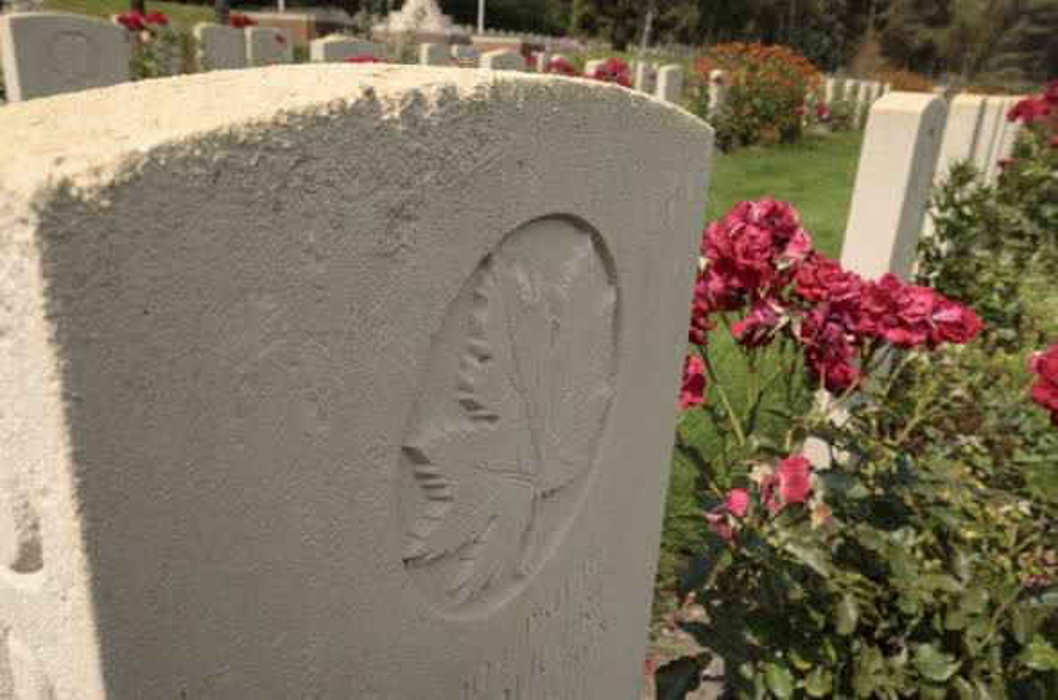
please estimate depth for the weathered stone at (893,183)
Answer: The z-distance from the camera to the weathered stone at (893,183) is 2.426 metres.
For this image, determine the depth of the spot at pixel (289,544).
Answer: Relative to the camera, the spot at pixel (289,544) sits at a depth of 1.107 metres.
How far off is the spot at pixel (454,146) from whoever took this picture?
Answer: Judging by eye, the spot at pixel (454,146) is 1.151 metres from the camera.
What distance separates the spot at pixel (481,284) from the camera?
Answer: From where the picture was taken, the spot at pixel (481,284) is about 1.214 metres away.
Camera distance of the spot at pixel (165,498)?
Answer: The camera sees the spot at pixel (165,498) at a depth of 1.036 metres.
